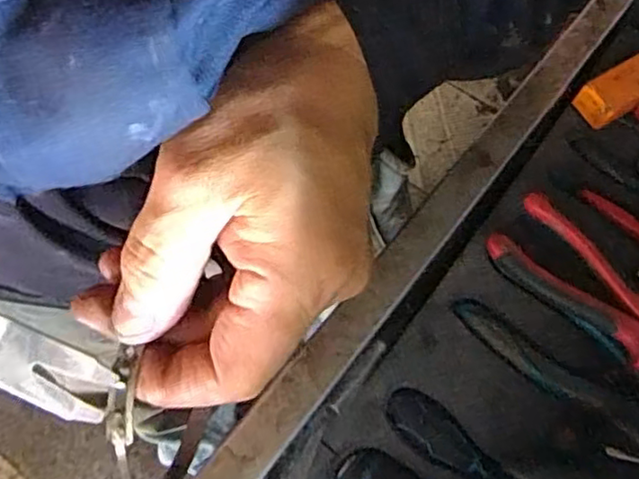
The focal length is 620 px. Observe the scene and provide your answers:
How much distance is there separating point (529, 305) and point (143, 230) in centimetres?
21.9

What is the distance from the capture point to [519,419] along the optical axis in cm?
32.3

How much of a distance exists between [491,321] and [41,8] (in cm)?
26.0

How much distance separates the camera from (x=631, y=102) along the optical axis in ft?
1.243

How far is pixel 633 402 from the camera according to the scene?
1.028ft

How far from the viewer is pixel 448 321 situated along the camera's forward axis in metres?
0.341

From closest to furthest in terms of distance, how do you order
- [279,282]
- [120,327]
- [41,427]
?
1. [279,282]
2. [120,327]
3. [41,427]

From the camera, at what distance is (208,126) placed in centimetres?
20.9

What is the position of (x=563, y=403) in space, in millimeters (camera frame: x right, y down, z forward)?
(128, 83, 322)

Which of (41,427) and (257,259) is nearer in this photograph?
(257,259)

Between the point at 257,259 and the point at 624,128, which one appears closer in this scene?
the point at 257,259

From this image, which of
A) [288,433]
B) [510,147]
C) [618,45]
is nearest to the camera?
[288,433]

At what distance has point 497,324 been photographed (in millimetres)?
340

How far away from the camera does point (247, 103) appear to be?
209mm

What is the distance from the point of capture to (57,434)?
1.314 m

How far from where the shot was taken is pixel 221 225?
0.697 ft

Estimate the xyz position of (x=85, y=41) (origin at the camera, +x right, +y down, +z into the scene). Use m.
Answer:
(-0.061, -0.054, 0.172)

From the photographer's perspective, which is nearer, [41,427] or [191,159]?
[191,159]

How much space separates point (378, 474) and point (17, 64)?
9.33 inches

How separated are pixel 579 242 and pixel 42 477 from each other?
3.943 feet

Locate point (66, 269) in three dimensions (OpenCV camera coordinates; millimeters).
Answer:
(-118, 11, 327)

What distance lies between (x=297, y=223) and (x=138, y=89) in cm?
6.1

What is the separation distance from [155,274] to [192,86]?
0.219 feet
